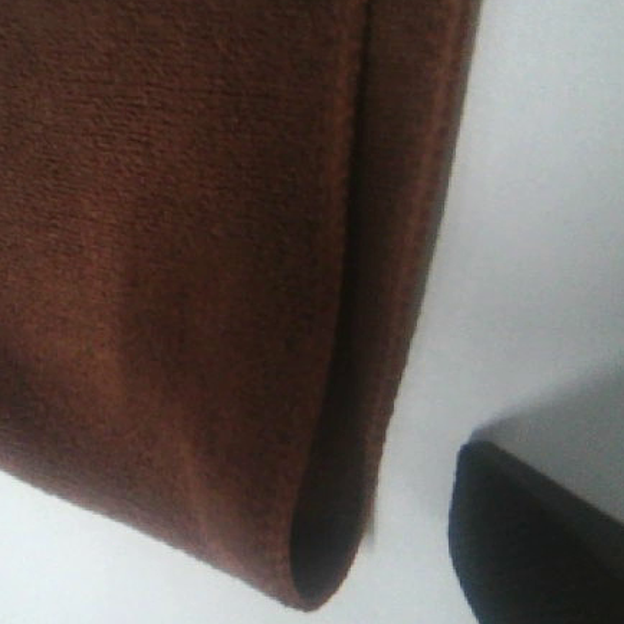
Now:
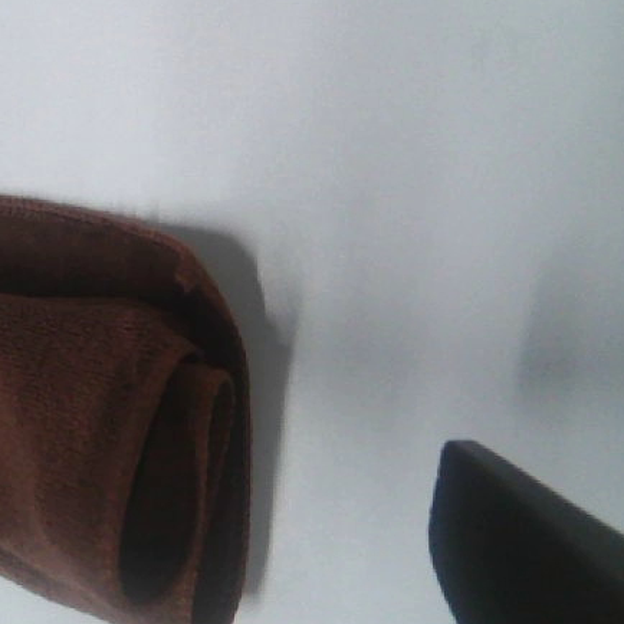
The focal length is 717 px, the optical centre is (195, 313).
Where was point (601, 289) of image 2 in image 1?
out of view
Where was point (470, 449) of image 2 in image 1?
on the gripper
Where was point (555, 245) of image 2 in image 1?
out of view
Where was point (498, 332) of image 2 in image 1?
out of view
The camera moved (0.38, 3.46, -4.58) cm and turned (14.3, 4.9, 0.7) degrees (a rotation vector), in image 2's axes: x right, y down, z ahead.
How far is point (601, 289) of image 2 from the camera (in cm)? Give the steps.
In image 1: out of view, so can't triangulate
Depth ≈ 14.0 cm
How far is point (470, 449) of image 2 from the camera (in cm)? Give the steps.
In image 1: it moves with the camera, so can't triangulate
Depth ≈ 11.3 cm
